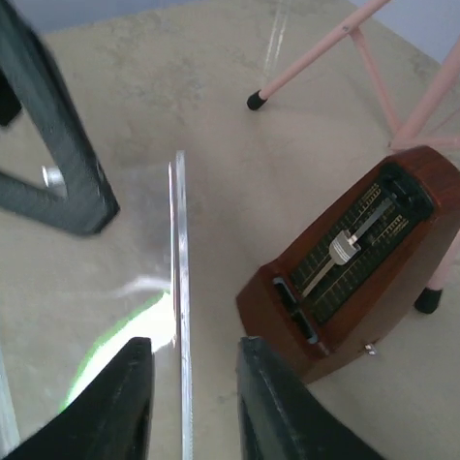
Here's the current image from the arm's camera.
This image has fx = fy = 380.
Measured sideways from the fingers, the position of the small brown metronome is 3.6 inches right.
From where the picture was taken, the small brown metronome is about 8.6 inches away.
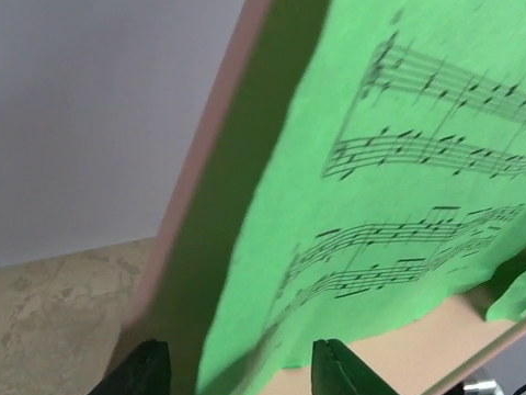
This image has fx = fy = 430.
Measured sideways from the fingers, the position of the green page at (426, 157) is 1.9 inches right.
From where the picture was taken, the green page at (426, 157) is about 4.3 inches away.
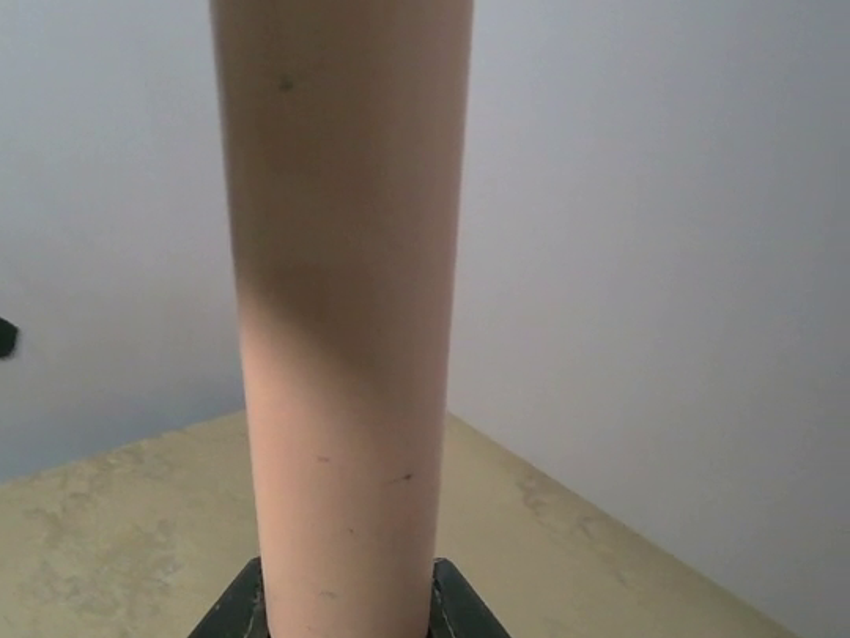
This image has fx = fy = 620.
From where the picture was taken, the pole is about 1.9 inches away.
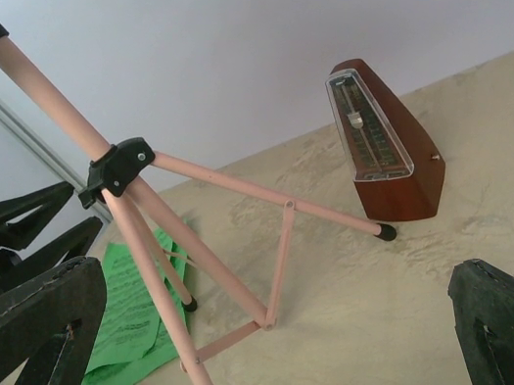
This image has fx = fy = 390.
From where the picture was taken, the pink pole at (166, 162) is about 13.0 inches away.
